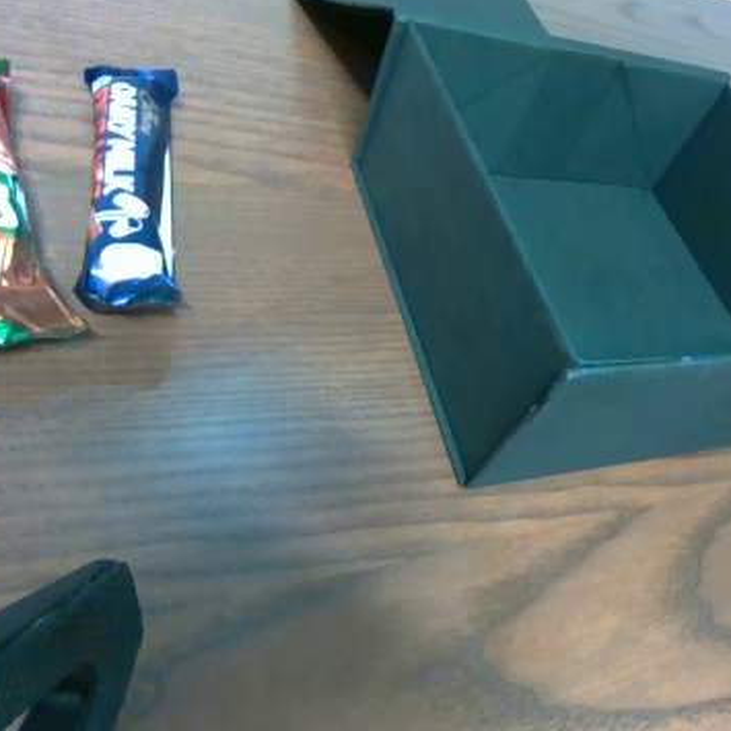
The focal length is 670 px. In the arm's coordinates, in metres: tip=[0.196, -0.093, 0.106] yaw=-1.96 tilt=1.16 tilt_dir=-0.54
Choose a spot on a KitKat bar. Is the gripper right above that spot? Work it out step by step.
KitKat bar: at (15, 311)
Spot straight below the gripper: below the picture
Error right in the picture ≈ -0.103 m
Error up in the picture ≈ 0.106 m
Picture right, in the arm's axes = (cos(yaw), sin(yaw)) = (cos(-1.96), sin(-1.96)) = (-0.379, -0.925)
Picture up, in the arm's axes = (-sin(yaw), cos(yaw)) = (0.925, -0.379)
Move = error right × picture right + error up × picture up = -0.103 × (-0.379, -0.925) + 0.106 × (0.925, -0.379) = (0.137, 0.055) m
Goal = tip + move = (0.196, -0.093) + (0.137, 0.055) = (0.333, -0.038) m
Distance to move = √(0.137² + 0.055²) = 0.148 m
Lined up (within 0.02 m)? 0.148 ≥ 0.02, so no
